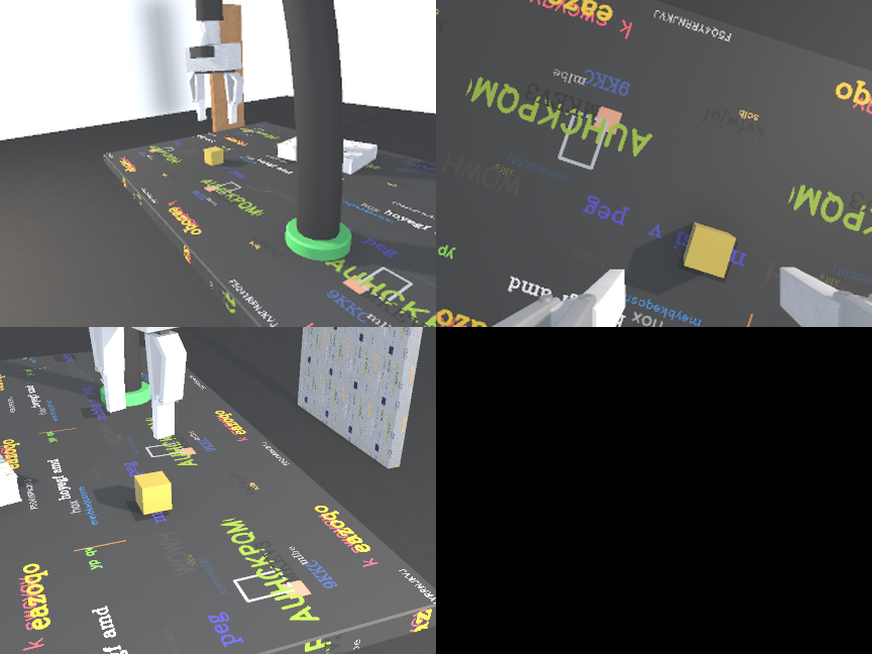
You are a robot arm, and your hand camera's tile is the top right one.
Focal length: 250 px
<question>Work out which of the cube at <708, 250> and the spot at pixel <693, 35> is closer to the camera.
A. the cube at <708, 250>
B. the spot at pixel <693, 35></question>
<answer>A</answer>
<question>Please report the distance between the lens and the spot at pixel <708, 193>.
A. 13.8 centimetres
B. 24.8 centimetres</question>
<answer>B</answer>
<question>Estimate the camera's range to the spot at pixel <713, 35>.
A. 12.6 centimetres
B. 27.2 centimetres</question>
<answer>B</answer>
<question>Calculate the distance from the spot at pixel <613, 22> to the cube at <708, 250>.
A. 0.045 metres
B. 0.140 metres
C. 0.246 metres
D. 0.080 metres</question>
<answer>C</answer>
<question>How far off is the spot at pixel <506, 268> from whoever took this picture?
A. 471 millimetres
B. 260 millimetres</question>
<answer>B</answer>
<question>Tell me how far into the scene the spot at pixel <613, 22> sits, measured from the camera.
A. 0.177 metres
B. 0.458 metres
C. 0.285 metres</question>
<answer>C</answer>
